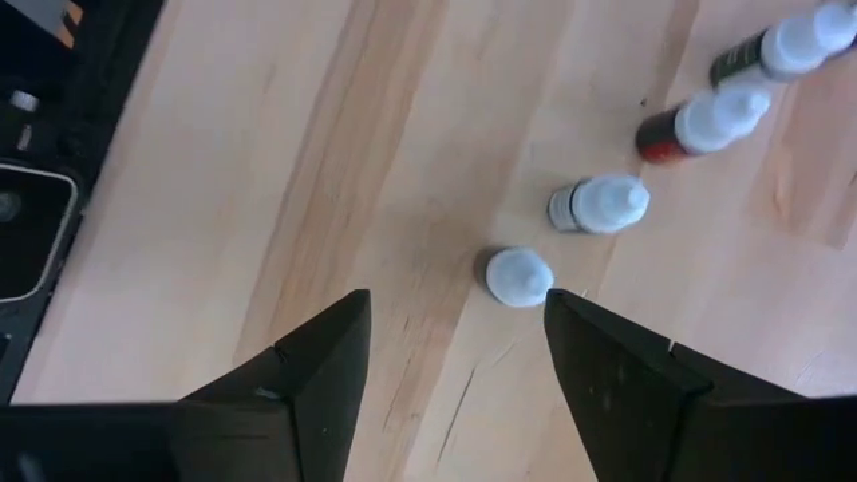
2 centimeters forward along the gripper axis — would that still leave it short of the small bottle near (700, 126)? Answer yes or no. yes
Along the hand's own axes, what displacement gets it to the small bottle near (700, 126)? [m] Move 0.072 meters right, 0.042 meters up and 0.039 meters forward.
